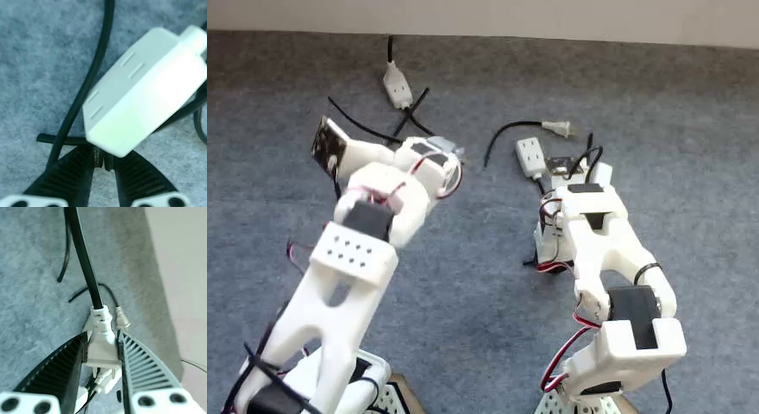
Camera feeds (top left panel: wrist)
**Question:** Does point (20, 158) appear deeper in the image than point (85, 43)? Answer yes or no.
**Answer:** yes

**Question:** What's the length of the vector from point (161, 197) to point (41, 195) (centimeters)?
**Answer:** 4.8

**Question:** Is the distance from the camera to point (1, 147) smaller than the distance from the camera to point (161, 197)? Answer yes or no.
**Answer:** no

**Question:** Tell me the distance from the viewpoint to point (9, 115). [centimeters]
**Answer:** 12.0

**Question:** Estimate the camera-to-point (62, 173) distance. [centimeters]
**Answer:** 9.4

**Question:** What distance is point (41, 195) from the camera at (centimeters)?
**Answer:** 8.3

